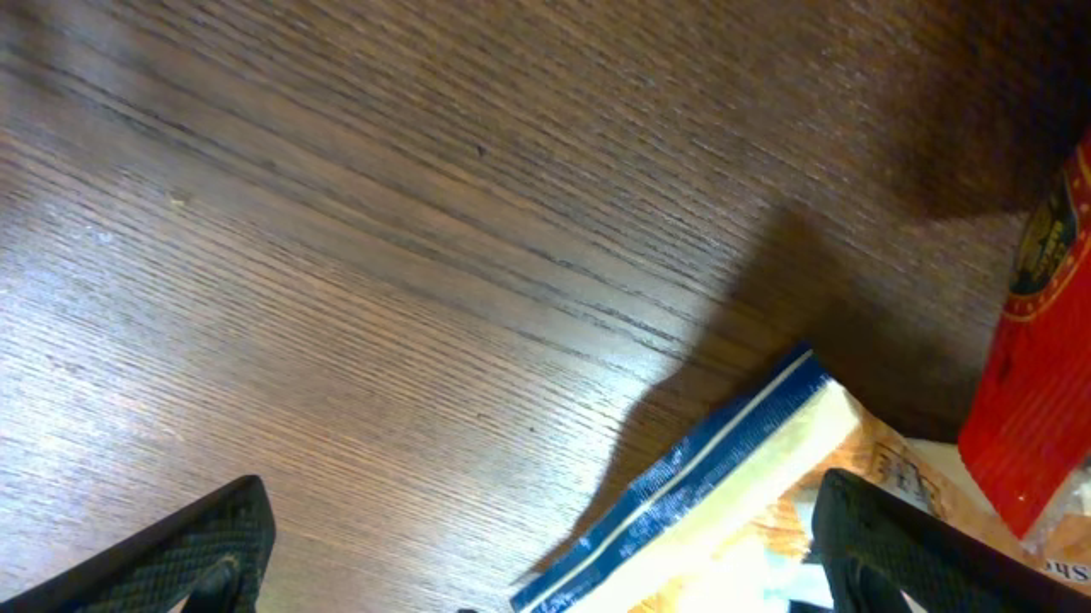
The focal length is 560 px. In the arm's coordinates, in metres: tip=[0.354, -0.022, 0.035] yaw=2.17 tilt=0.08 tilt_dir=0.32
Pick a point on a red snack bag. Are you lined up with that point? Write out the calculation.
Red snack bag: at (1025, 440)
Going straight down, the gripper lands at: (547, 354)
Offset right in the image: about 0.075 m
Offset up in the image: about 0.017 m, after correcting for the viewing angle (in raw pixels, the point is below the landing spot)
Image right, in the arm's axes = (cos(yaw), sin(yaw)) = (cos(2.17), sin(2.17)) = (-0.564, 0.826)
Image up, in the arm's axes = (-sin(yaw), cos(yaw)) = (-0.826, -0.564)
Move = offset right * image right + offset up * image up = 0.075 * (-0.564, 0.826) + 0.017 * (-0.826, -0.564) = (-0.056, 0.052) m
Goal = tip + move = (0.354, -0.022) + (-0.056, 0.052) = (0.298, 0.030) m
Length of the move = sqrt((-0.056)^2 + 0.052^2) = 0.076 m
Lined up (within 0.02 m)? 0.076 >= 0.02, so no
